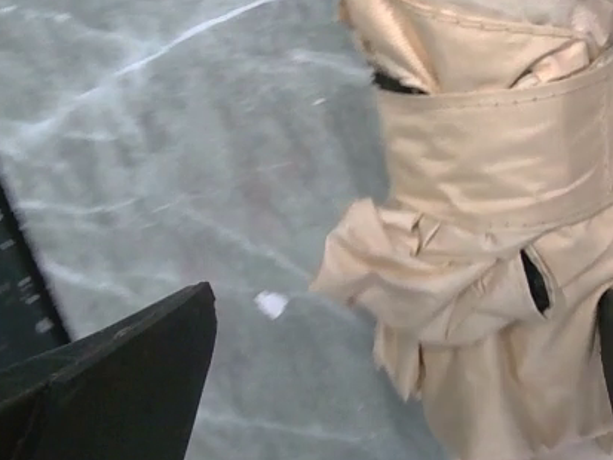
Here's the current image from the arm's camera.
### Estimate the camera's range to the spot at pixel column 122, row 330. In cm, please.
About 12.0 centimetres.

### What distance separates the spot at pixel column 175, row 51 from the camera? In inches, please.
About 8.0 inches.

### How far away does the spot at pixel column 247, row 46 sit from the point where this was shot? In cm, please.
About 19.7 centimetres.

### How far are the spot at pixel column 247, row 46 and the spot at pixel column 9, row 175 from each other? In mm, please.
About 91 millimetres.

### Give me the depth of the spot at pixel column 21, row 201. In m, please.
About 0.230 metres.

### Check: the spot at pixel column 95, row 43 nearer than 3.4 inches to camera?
No.

